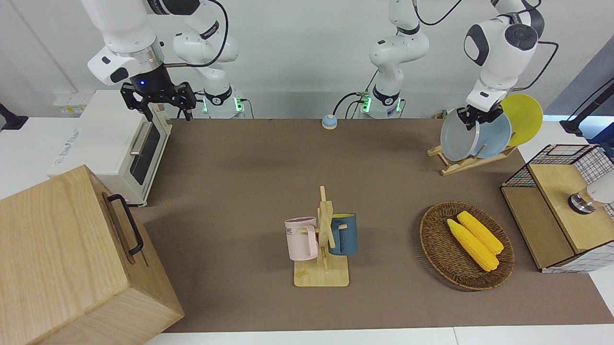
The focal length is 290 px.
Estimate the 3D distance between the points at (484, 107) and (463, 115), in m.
0.14
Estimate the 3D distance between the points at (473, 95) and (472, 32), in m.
0.15
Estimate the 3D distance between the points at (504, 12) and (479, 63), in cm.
13.1
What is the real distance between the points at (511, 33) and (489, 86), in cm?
13.5
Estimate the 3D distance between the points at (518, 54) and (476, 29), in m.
0.13
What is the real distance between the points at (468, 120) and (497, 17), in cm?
29.8
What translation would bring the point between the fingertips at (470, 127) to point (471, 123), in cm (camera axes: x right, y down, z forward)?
-2.2, -0.7, -4.2
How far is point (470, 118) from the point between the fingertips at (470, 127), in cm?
5.4
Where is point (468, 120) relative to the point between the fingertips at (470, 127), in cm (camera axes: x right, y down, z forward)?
-3.2, -1.4, -4.4
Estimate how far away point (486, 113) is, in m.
0.87
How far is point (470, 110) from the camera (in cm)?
87.1
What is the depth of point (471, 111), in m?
0.87
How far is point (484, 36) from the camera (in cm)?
71.5
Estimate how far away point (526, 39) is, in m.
0.64
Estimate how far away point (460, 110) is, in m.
0.89
